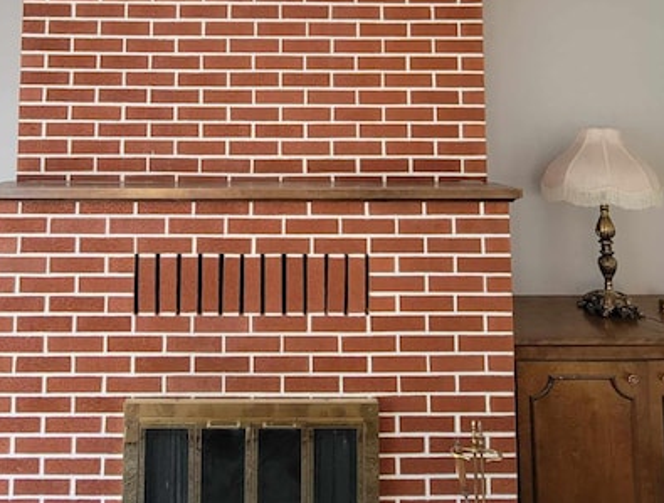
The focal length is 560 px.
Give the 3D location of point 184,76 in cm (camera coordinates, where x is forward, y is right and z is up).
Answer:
(187, -52, 61)

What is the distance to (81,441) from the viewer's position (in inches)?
68.3

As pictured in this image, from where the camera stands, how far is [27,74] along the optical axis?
1784 millimetres

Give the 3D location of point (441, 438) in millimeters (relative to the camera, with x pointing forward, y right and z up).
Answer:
(1898, 341, -596)

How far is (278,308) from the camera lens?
5.96ft

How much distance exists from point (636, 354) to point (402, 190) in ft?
3.23

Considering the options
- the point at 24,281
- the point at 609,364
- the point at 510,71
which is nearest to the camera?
the point at 24,281

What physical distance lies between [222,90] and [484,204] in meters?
0.97

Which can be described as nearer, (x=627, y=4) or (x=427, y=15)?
(x=427, y=15)

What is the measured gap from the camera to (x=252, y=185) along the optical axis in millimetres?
1789

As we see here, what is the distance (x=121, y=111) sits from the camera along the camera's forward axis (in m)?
1.85

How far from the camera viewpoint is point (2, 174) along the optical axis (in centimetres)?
226

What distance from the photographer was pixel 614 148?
89.0 inches

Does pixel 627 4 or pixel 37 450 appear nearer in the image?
pixel 37 450

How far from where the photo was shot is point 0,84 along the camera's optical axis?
2.26 meters

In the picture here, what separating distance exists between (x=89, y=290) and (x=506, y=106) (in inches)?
74.8

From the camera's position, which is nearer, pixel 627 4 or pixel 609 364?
pixel 609 364

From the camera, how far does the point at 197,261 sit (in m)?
1.78

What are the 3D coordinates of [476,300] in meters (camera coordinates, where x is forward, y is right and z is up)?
(1.91, 0.46, -0.15)

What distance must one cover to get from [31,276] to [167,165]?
1.88 ft

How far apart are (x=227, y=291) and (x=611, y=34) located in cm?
205

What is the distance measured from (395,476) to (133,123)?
1463mm

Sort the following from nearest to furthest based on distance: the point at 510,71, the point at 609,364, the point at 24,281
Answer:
the point at 24,281 < the point at 609,364 < the point at 510,71
